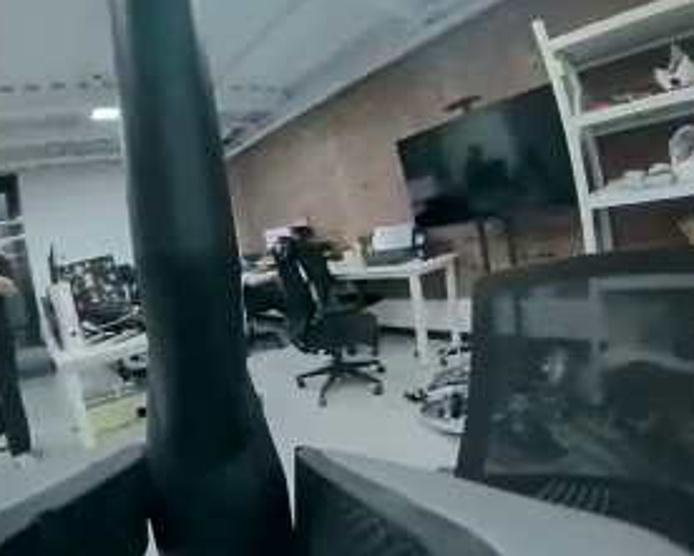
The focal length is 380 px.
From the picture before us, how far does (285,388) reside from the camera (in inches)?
115.78

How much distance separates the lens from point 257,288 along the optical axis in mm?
3967

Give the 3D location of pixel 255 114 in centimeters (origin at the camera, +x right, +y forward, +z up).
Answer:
(-116.2, 489.3, 226.3)

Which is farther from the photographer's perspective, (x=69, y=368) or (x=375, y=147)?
(x=375, y=147)

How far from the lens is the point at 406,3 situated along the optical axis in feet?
9.448

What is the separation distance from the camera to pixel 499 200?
2.711m

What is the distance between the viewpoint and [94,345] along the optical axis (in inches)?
59.53

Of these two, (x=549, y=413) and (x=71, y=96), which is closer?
(x=549, y=413)

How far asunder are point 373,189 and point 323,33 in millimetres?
1629

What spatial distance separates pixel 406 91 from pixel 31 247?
16.222ft

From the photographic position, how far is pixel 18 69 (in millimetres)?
2165

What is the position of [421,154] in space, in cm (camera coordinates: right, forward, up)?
(60.6, 301.9, 94.8)

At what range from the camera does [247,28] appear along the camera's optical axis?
115.82 inches

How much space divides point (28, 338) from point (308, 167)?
437.2 cm

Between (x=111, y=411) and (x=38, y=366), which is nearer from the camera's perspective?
(x=111, y=411)

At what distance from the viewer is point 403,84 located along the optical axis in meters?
3.491

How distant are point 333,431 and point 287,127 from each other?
381.4 centimetres

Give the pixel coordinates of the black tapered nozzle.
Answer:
(184, 267)
